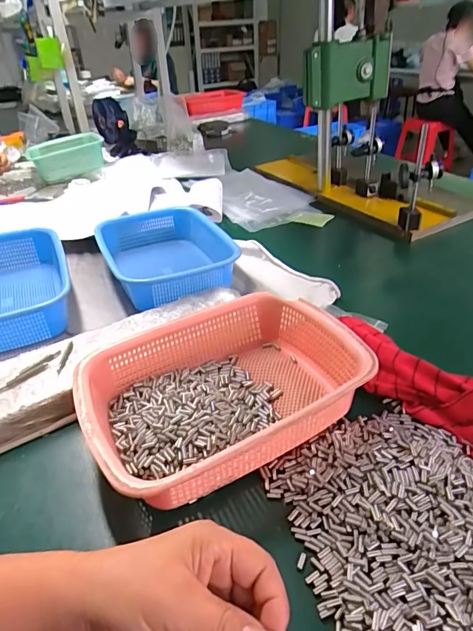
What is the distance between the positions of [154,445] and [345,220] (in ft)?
2.31

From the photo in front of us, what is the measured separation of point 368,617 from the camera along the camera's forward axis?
31.9 centimetres

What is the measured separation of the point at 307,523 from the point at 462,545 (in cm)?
12.7

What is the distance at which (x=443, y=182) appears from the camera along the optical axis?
103.9cm

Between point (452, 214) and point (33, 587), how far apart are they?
0.92m

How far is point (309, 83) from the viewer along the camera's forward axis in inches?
37.66

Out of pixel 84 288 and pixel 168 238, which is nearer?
pixel 84 288

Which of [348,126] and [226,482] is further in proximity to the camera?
[348,126]

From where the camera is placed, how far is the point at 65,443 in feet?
1.59

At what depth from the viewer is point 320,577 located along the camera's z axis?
1.153 feet

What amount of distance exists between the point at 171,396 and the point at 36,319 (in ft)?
0.81

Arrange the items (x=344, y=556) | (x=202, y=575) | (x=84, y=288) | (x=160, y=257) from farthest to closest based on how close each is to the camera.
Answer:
1. (x=160, y=257)
2. (x=84, y=288)
3. (x=344, y=556)
4. (x=202, y=575)

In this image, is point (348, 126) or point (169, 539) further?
point (348, 126)

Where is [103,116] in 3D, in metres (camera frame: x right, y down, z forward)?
(-0.437, -0.655, 1.422)

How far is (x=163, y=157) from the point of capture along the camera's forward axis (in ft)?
4.35

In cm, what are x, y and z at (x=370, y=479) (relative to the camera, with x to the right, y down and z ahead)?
(12.6, 15.4, 40.6)

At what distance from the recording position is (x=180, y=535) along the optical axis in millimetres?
274

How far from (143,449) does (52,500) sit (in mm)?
100

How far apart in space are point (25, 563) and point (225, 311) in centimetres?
35.4

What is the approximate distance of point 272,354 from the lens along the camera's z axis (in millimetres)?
581

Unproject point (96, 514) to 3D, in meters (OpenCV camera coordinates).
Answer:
(-0.134, 0.190, 0.415)

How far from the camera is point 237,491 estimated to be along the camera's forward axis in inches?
17.11

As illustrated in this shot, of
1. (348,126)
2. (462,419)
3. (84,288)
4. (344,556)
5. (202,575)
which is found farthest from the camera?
(348,126)
